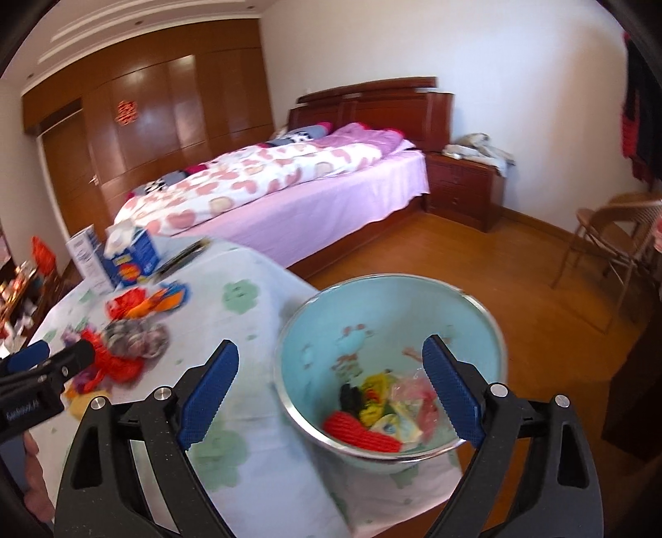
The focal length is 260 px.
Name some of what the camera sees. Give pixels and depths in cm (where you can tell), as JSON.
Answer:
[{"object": "wicker chair", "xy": [612, 239]}, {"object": "light blue bin", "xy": [475, 314], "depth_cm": 24.4}]

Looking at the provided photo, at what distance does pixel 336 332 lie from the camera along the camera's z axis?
32.9 centimetres

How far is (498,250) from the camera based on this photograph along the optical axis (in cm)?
134.9

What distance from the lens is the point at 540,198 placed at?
136.0 cm

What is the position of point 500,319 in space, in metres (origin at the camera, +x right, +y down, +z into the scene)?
(0.762, 0.210, 0.929)

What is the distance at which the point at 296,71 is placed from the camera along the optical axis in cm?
255.1

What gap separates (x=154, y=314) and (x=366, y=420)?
0.323m

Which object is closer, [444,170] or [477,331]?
[477,331]

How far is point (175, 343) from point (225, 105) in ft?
12.220

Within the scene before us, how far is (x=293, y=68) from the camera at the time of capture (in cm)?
255.1

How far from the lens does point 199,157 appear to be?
9.550 ft

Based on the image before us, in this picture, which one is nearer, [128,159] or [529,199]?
[529,199]

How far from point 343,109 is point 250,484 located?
8.795 ft

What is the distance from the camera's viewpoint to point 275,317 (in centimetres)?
27.2

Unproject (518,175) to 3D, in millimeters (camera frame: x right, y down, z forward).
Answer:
(1439, -724, 1430)

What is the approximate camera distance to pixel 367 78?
1.959m

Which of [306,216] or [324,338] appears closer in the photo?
[324,338]

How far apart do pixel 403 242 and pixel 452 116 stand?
1064 millimetres
